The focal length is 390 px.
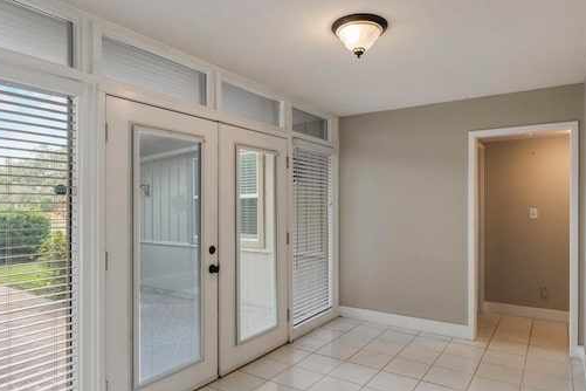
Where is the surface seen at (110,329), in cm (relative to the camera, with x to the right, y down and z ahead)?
(-109, 80, 233)

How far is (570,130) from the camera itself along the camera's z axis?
3.53m

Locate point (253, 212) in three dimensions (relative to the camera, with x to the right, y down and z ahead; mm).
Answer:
(-356, 156, 3517)

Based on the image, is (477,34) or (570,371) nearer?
(477,34)

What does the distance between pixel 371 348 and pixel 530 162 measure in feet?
9.69

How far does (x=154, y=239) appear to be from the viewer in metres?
2.67

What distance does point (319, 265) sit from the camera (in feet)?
14.7

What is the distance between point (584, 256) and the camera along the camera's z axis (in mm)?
3393

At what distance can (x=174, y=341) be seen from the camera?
2782 millimetres

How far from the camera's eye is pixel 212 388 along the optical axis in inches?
114

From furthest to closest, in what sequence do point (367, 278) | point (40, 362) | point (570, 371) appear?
point (367, 278)
point (570, 371)
point (40, 362)

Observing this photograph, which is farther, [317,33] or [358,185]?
[358,185]

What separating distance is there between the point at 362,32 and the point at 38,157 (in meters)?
1.90

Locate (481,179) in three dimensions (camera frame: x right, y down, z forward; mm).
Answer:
(2351, -193, 4819)

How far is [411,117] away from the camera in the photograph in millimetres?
4318

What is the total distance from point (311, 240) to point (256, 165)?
123 centimetres

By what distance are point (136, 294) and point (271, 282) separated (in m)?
1.44

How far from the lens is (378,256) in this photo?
14.7 feet

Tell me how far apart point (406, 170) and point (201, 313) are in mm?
2676

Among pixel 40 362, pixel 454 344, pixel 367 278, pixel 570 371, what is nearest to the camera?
pixel 40 362

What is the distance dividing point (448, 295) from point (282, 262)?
5.92 ft

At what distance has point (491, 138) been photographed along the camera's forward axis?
4320 millimetres

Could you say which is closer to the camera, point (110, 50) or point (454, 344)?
point (110, 50)
